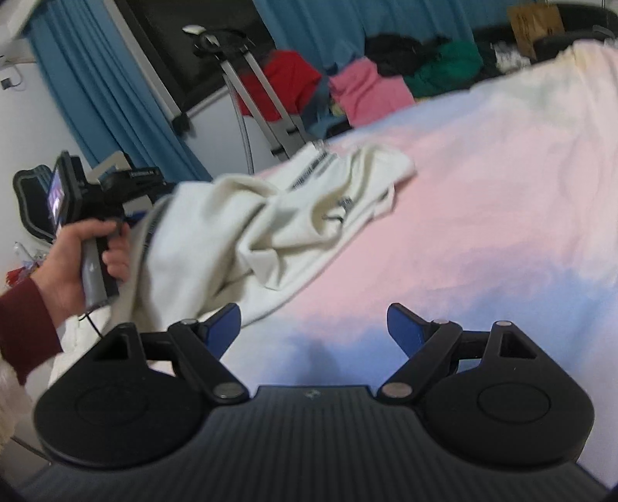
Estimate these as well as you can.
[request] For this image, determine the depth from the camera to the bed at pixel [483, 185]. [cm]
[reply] About 24.7 centimeters
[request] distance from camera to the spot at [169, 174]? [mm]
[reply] About 1690 millimeters
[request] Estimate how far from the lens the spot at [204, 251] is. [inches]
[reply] About 11.3 inches
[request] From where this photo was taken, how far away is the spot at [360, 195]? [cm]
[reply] About 29.5 centimeters
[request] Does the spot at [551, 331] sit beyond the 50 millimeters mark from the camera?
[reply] Yes
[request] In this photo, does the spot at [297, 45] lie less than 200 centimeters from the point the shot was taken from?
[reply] Yes
